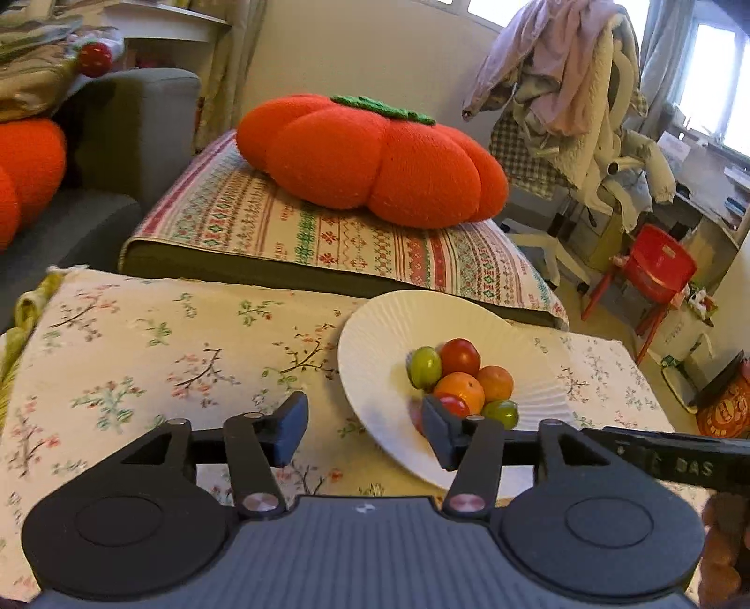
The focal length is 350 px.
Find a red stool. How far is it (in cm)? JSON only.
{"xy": [660, 269], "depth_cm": 96.0}
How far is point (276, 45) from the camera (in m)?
1.336
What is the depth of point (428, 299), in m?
0.335
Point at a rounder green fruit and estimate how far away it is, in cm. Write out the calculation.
Pixel: (425, 368)
Edge pixels: (407, 368), (441, 368)
Apparent span = 441 - 407 = 34 px
Actual span ~ 2.8 cm
Depth = focal length * actual span / apparent span = 350 * 2.8 / 34 = 28.8 cm
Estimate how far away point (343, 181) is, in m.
0.326
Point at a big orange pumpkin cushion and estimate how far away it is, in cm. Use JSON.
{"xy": [340, 153], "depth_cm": 31.6}
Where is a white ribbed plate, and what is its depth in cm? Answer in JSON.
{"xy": [394, 324], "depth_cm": 30.8}
